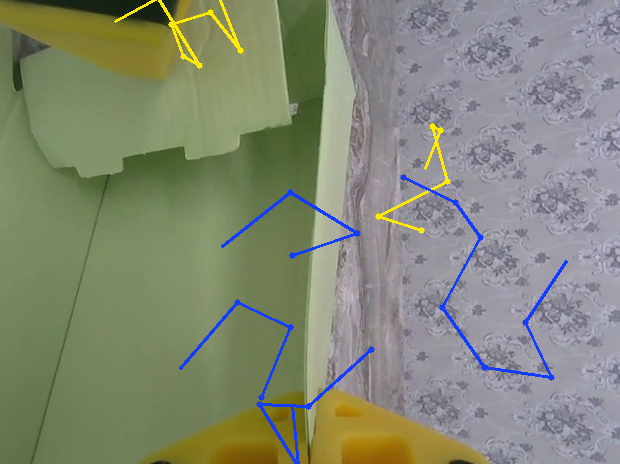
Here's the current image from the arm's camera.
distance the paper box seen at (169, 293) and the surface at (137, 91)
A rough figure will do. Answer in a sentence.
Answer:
As the crow flies, the paper box seen at (169, 293) to the surface at (137, 91) is 0.07 m.
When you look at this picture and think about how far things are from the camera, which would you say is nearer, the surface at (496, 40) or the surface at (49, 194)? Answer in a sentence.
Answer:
Of the surface at (49, 194) and the surface at (496, 40), the one nearer the lens is the surface at (49, 194).
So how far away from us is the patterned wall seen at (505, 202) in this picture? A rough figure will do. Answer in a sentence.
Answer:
The camera sees the patterned wall seen at (505, 202) at a depth of 0.49 m.
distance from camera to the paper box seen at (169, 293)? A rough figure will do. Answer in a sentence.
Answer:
Seen from the camera, the paper box seen at (169, 293) lies at a depth of 0.15 m.
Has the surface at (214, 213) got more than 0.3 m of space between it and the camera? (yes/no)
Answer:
no
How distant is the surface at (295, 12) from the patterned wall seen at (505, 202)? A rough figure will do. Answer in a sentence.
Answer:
The patterned wall seen at (505, 202) and the surface at (295, 12) are 0.43 m apart.
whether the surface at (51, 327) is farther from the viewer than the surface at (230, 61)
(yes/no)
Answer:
yes
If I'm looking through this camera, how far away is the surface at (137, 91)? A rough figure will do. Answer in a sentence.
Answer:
Looking through the camera, the surface at (137, 91) is about 0.12 m away.
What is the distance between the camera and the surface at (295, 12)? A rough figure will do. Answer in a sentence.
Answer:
The depth of the surface at (295, 12) is 0.11 m.
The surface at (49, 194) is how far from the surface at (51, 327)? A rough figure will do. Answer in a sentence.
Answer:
The actual distance between the surface at (51, 327) and the surface at (49, 194) is close to 0.05 m.
